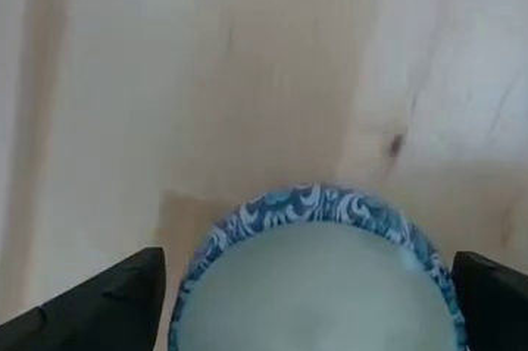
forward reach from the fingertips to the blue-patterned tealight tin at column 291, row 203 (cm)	1.5
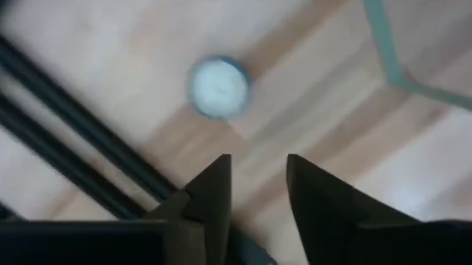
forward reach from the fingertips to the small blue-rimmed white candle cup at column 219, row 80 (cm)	18.3
